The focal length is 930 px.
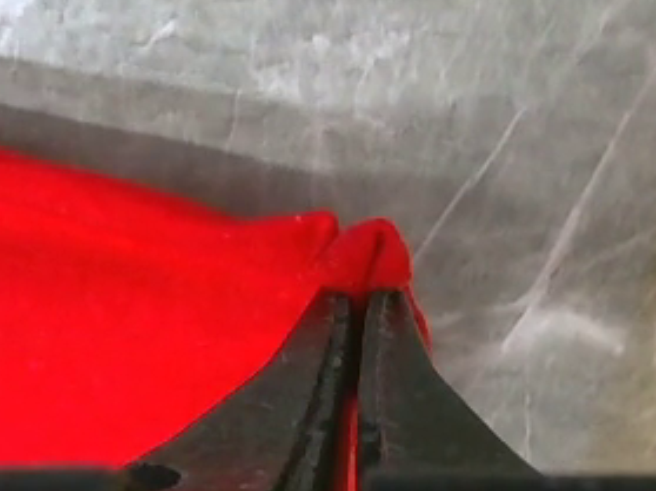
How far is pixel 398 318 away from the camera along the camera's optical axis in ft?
0.423

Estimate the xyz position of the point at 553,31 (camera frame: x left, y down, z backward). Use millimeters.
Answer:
(-39, -37, -155)

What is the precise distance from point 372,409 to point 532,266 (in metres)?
0.087

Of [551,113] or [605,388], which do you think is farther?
[605,388]

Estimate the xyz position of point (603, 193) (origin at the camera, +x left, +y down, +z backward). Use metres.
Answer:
(-0.051, -0.009, -0.166)

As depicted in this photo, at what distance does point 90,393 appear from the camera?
0.187m

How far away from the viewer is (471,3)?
6.05 inches

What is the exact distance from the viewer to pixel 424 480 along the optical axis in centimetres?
3.4

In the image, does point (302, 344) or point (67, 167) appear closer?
point (302, 344)

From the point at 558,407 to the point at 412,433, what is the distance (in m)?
0.106

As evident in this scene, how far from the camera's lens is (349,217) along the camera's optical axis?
17.1cm

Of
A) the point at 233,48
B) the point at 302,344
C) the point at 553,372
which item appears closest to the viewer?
the point at 302,344

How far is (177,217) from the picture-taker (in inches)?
6.64

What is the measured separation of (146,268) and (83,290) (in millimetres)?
13

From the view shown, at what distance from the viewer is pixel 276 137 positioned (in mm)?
166

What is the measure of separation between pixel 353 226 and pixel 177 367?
0.048 m

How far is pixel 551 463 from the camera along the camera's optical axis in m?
0.192

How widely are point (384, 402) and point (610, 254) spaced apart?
0.294 feet

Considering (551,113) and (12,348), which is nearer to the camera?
(551,113)

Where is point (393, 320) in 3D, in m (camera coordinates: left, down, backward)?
(-0.009, 0.010, -0.128)

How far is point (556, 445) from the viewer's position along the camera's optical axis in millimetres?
190

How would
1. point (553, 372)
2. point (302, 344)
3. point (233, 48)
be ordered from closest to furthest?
point (302, 344) → point (233, 48) → point (553, 372)
